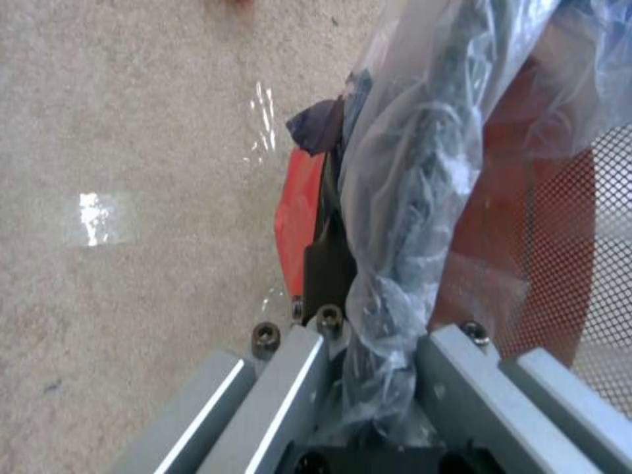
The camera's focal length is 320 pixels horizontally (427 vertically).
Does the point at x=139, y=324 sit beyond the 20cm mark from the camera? yes
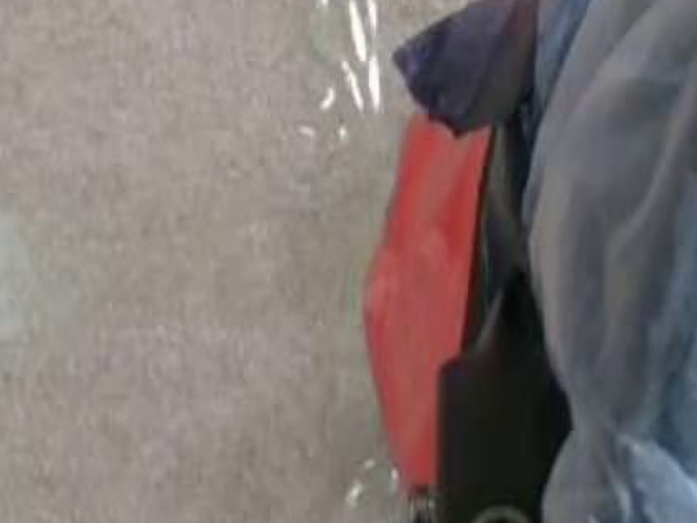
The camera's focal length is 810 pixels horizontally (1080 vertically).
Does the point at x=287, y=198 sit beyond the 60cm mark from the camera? no
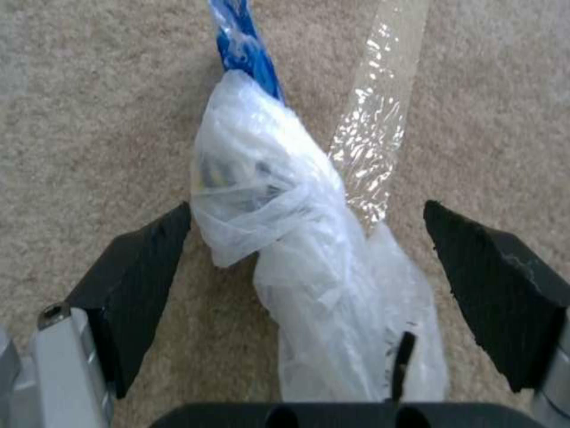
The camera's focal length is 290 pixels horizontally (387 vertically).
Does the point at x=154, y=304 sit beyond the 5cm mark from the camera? yes
